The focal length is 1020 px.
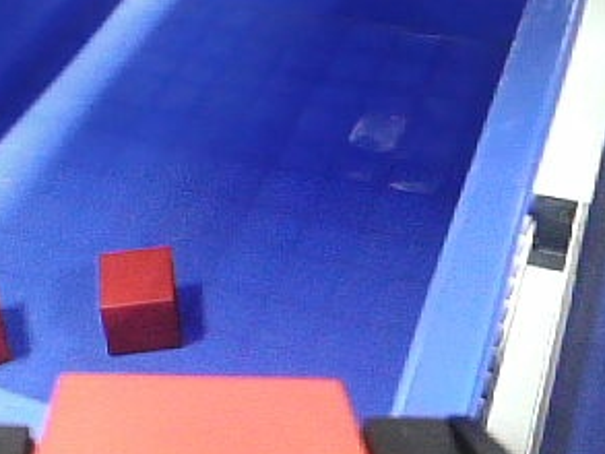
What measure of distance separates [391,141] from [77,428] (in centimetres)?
49.9

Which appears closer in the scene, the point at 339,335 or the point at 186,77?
the point at 339,335

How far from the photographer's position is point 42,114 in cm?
61.1

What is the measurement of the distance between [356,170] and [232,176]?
6.9 cm

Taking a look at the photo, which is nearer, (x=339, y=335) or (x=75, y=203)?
(x=339, y=335)

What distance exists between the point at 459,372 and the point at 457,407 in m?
0.014

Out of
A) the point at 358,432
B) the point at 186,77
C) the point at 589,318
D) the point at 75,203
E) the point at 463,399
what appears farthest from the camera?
the point at 186,77

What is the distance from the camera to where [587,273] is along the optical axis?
0.497 m

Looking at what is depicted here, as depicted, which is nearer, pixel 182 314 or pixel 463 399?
pixel 463 399

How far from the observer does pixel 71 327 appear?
49.1 centimetres

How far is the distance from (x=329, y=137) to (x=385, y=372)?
0.174m

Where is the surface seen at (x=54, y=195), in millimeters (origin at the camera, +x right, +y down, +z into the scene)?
(-138, -18, 561)

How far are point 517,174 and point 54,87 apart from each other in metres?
0.387

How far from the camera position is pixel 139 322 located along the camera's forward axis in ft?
1.539

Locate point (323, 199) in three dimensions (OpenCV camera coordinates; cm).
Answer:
(1.1, -1.5, 55.7)

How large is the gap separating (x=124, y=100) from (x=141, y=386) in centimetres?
53.1

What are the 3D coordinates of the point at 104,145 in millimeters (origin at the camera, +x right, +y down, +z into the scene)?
(-116, -48, 592)

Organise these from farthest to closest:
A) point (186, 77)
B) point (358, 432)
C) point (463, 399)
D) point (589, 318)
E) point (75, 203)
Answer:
1. point (186, 77)
2. point (75, 203)
3. point (589, 318)
4. point (463, 399)
5. point (358, 432)

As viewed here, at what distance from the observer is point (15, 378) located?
466mm

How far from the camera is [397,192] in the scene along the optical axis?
1.836ft

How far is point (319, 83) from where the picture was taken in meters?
0.633

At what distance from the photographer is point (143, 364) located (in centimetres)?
47.0

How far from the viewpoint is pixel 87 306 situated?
1.646ft
